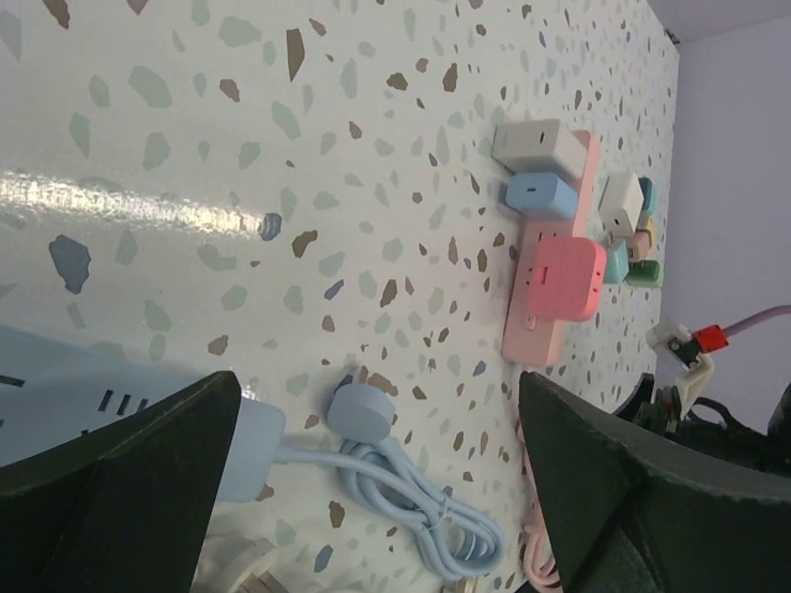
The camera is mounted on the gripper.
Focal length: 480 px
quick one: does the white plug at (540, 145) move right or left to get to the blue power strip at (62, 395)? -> Left.
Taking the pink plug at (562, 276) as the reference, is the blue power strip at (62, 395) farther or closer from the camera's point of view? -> Closer.
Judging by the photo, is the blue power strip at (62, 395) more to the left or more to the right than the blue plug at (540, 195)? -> Left.
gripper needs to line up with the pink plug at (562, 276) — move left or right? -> Right.
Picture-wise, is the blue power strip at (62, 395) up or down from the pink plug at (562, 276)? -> Down.
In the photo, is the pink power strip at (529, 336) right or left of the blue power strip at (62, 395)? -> Right.
